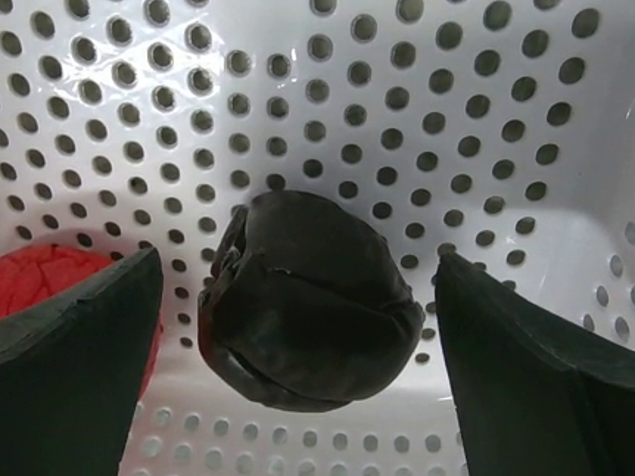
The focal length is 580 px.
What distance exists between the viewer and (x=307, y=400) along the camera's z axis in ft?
0.48

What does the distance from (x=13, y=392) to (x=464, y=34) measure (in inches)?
4.79

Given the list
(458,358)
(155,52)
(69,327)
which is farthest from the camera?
(155,52)

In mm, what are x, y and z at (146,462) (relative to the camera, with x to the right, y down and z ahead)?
(-59, 78, 206)

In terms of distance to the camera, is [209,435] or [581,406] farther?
[209,435]

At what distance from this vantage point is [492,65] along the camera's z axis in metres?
0.14

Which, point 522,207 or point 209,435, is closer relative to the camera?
point 522,207

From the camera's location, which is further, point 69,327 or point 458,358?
point 458,358

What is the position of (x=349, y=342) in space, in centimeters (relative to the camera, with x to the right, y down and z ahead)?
(0.8, 2.5, 14.0)

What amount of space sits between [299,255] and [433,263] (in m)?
0.06

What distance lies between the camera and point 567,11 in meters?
0.14

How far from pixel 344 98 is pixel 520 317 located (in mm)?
78

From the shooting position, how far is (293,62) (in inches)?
5.85

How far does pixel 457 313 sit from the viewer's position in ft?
0.42

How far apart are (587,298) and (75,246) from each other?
16.3 centimetres

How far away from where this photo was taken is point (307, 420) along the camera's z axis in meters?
0.22

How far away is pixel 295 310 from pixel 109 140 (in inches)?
3.10

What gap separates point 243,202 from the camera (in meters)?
0.18

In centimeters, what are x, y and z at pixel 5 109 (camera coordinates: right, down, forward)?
(-9.1, -3.7, 16.5)

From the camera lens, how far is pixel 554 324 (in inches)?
3.80

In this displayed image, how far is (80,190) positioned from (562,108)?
0.469ft

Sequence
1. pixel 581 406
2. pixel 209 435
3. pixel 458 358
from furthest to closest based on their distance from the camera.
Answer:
1. pixel 209 435
2. pixel 458 358
3. pixel 581 406

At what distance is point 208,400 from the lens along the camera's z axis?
22.2cm
